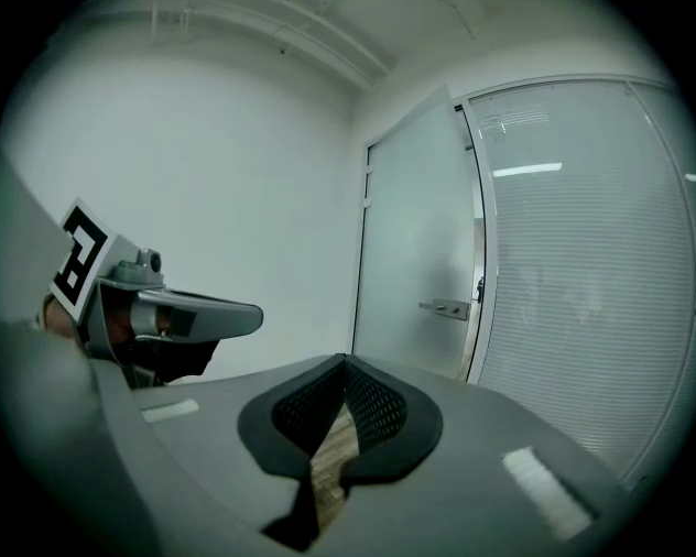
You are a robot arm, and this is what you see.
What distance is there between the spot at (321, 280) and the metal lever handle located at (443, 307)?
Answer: ~35.1 in
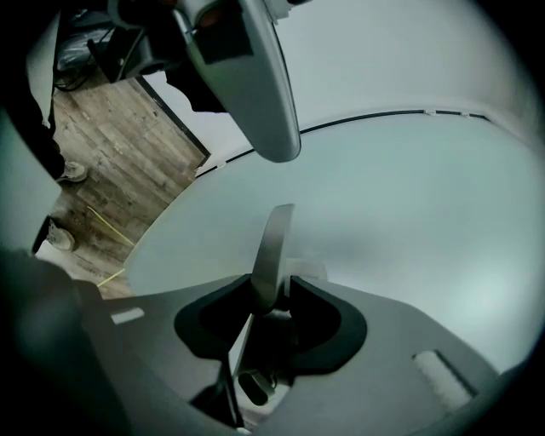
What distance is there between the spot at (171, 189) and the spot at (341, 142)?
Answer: ~44.5 in
